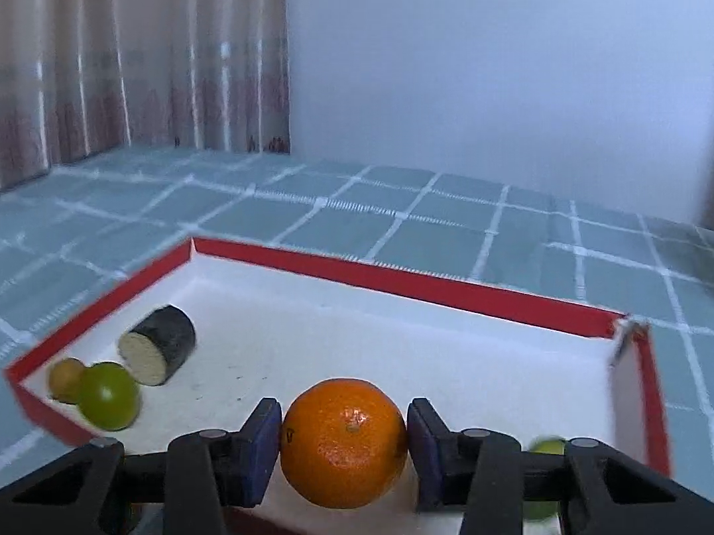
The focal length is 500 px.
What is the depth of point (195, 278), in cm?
36.6
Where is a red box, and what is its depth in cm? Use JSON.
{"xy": [650, 380], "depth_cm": 22.2}
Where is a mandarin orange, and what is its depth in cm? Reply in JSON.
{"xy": [343, 442], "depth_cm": 12.0}
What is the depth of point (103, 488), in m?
0.069
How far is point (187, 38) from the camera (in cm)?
110.2
